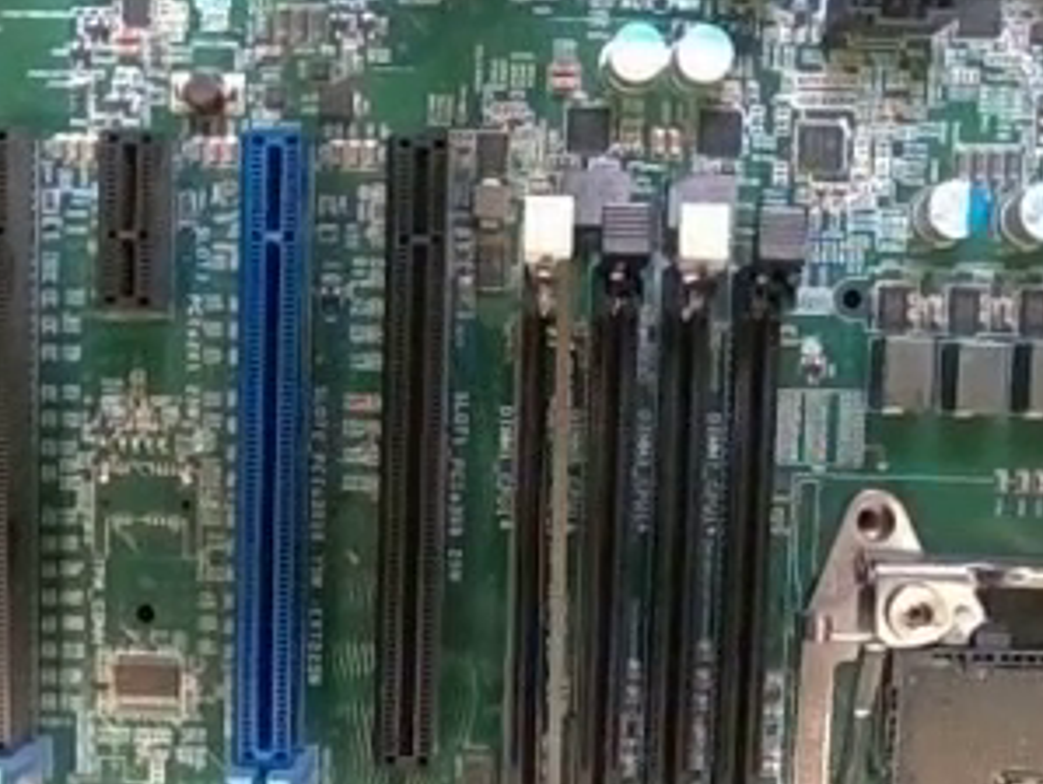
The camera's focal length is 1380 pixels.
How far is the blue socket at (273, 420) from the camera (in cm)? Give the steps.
True span ≈ 9.0 cm
Endpoints: (269, 771), (277, 127)
Apparent span = √((277 - 269)² + (771 - 127)²) = 644 px
Distance from the camera = focal length · true span / apparent span = 1380 · 9.0 / 644 = 19.3 cm
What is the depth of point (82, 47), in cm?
19.8
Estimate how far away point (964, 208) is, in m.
0.19
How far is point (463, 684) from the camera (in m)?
0.20
